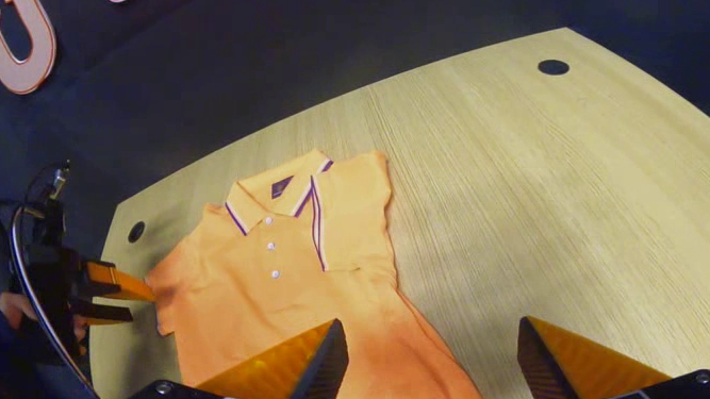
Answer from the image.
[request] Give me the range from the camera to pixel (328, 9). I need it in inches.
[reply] 17.2 in
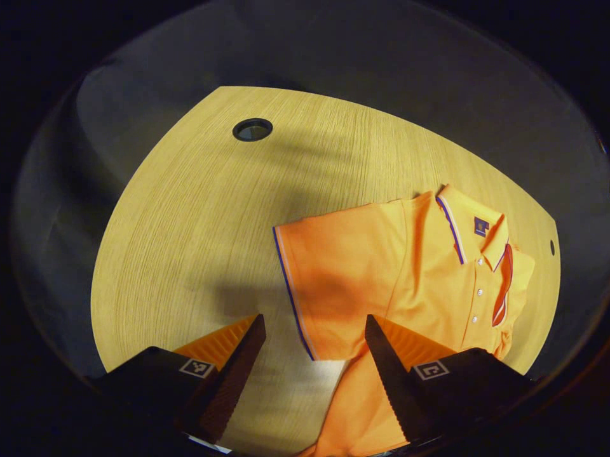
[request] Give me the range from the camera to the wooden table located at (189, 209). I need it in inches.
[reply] 8.0 in
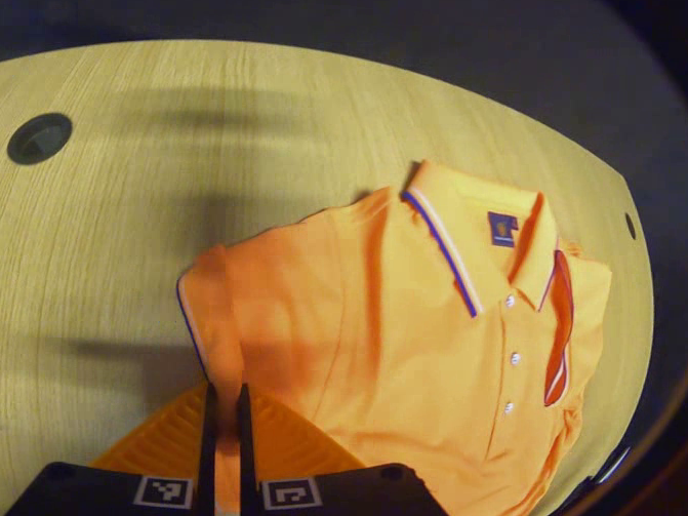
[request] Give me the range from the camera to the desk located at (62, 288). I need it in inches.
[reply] 5.1 in
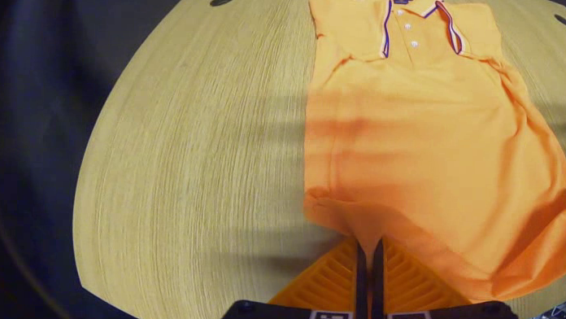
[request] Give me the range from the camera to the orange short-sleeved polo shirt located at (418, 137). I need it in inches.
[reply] 9.1 in
